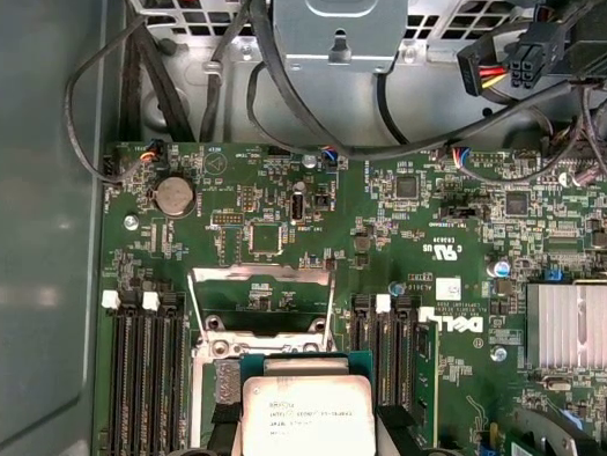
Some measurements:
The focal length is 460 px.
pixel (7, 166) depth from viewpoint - 16 cm
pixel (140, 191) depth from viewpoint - 24 cm
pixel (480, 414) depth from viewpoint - 24 cm
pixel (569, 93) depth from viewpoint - 26 cm
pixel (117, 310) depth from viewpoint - 23 cm
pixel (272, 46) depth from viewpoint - 18 cm
